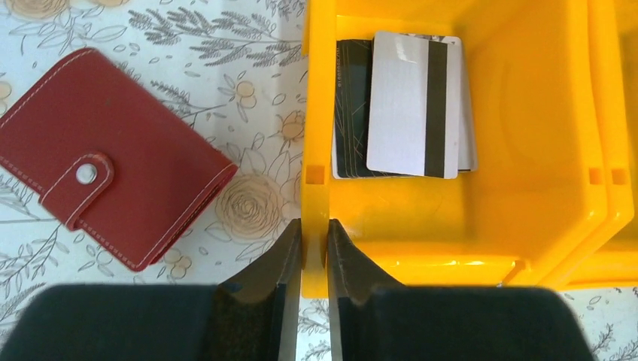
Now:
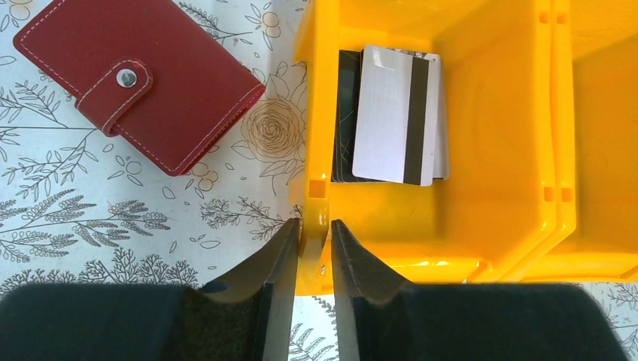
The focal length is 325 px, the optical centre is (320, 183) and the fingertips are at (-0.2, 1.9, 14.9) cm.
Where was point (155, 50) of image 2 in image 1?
[117, 140]
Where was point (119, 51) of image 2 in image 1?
[80, 145]
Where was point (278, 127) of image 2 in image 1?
[255, 205]
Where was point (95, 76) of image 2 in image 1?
[57, 173]
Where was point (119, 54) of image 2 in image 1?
[79, 149]
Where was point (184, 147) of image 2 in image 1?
[149, 239]
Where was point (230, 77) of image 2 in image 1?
[198, 159]
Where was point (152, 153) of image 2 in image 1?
[116, 248]
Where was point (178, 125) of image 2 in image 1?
[142, 217]
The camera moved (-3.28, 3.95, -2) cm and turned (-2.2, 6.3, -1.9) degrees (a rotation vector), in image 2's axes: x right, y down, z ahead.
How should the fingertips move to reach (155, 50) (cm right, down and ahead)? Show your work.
Same point in image 1: (117, 140)
Lens distortion: small
Without the rotation = (117, 140) rotated by (2.2, -6.3, 1.9) degrees = (64, 115)
Parallax in x = 64 - 155 = -91 px
Pixels from centre = 64 - 320 = -256 px
Depth = (focal length * move right - pixels from centre * move ahead) / parallax = (325 * (-3.28) - (-256) * (-2)) / (-91) = (-1066 - 512) / (-91) = -1578 / (-91) = 17.3 cm
Right of the camera: about -8.9 cm
Down from the camera: about -7.3 cm
From the fingertips = (right, down, depth) - fingertips = (-8.9, -7.3, 17.3) - (-0.2, 1.9, 14.9) = (-8.7, -9.2, 2.4) cm
Between the fingers? no
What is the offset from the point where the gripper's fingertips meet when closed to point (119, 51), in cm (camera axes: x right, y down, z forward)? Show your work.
Same point in image 1: (80, 145)
Lens distortion: small
Without the rotation = (80, 145) rotated by (2.2, -6.3, 1.9) degrees = (20, 119)
Parallax in x = 20 - 119 = -99 px
Pixels from centre = 20 - 320 = -300 px
Depth = (focal length * move right - pixels from centre * move ahead) / parallax = (325 * (-3.28) - (-300) * (-2)) / (-99) = (-1066 - 600) / (-99) = -1666 / (-99) = 16.8 cm
Right of the camera: about -10.5 cm
Down from the camera: about -7.0 cm
From the fingertips = (right, down, depth) - fingertips = (-10.5, -7.0, 16.8) - (-0.2, 1.9, 14.9) = (-10.3, -8.9, 1.9) cm
Between the fingers? no
